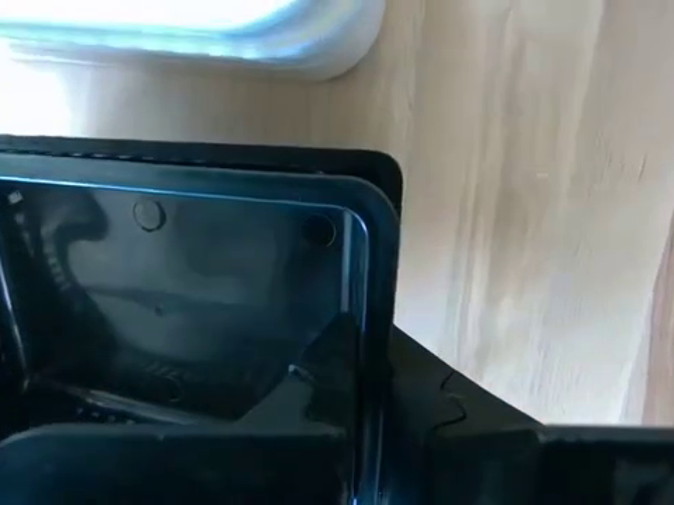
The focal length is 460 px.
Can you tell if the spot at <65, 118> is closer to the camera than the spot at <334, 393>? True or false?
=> False
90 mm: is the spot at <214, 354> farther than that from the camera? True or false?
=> True
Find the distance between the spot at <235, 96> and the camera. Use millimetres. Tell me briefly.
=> Close to 214 mm.
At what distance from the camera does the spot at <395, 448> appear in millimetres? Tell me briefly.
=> It's 75 mm away.
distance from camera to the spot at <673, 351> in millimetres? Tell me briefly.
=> Somewhere near 206 mm.
